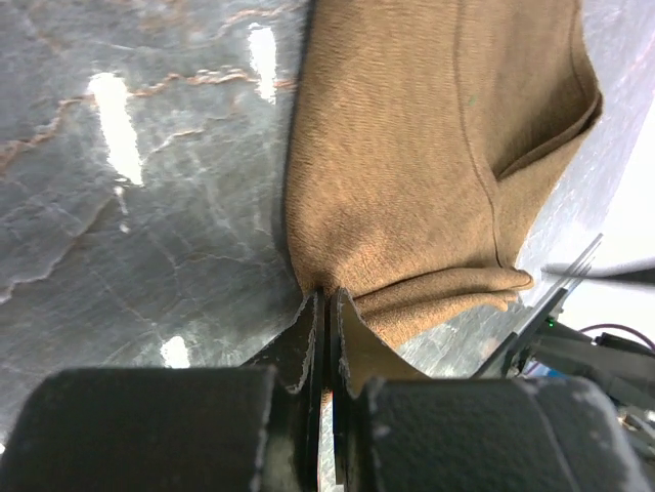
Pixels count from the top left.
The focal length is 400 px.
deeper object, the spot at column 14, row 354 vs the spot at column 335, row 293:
The spot at column 335, row 293.
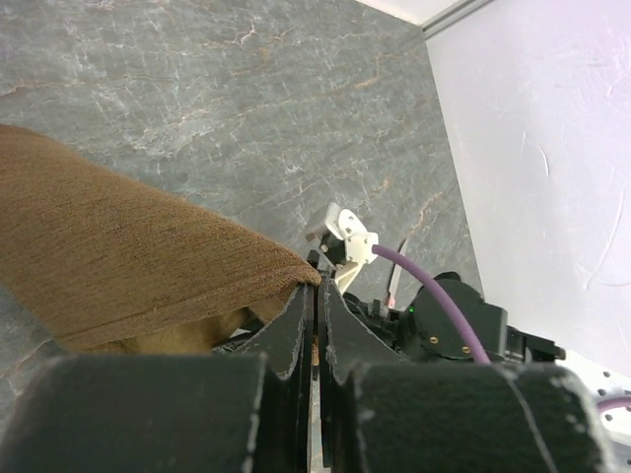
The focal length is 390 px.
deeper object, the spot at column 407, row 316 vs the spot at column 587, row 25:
The spot at column 587, row 25.
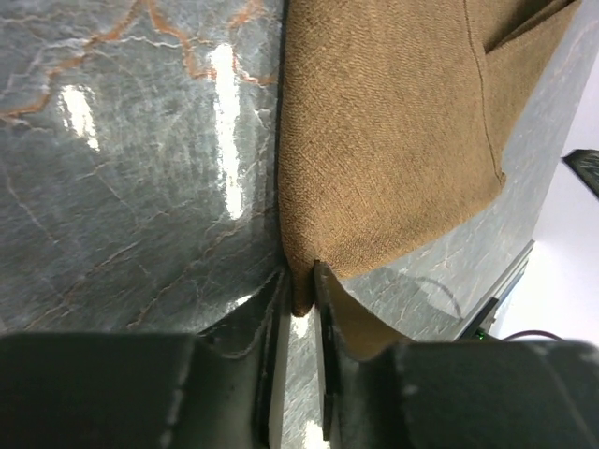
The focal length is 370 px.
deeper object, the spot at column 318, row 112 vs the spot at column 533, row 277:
The spot at column 533, row 277.
